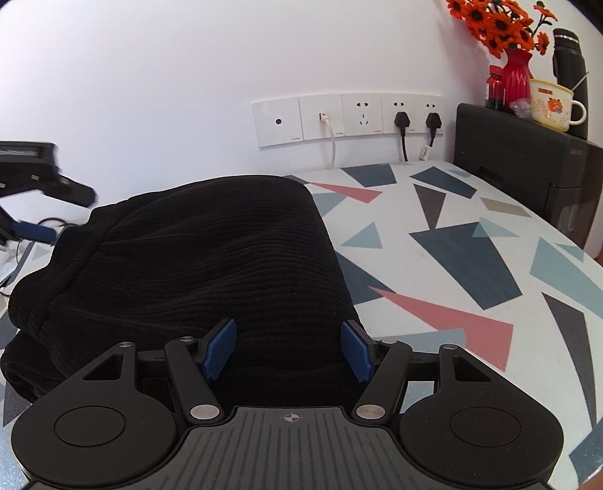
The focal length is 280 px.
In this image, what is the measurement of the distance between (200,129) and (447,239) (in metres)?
0.471

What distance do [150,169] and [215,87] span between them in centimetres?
21.4

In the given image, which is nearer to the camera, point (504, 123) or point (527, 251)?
point (527, 251)

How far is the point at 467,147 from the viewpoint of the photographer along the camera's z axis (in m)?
0.492

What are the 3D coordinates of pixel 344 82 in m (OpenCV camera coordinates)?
(0.116, -0.354, 0.468)

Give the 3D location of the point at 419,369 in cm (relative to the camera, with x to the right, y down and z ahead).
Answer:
(4.3, 3.5, 8.0)

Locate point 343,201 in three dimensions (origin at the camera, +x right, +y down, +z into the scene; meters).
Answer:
(0.091, -0.094, 0.431)

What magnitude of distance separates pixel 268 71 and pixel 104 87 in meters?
0.335

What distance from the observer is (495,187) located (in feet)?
1.411

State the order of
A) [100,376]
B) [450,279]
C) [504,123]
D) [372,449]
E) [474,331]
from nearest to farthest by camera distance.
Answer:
[372,449] → [100,376] → [474,331] → [450,279] → [504,123]

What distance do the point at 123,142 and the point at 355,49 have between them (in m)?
0.504

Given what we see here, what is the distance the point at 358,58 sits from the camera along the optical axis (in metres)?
0.439

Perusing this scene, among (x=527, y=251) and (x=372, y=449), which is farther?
(x=527, y=251)

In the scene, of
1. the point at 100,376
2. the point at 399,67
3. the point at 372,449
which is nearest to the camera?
the point at 372,449

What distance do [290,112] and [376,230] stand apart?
30.9 centimetres

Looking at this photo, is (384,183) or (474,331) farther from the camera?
(384,183)

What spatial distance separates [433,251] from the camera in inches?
11.72

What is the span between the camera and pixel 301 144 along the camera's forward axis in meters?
0.534

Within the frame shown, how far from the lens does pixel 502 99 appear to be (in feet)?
1.257

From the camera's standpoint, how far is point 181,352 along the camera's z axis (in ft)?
0.283

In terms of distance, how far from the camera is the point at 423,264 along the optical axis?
280mm

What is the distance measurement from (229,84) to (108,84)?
0.841 feet

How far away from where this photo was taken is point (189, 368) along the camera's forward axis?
7.6cm
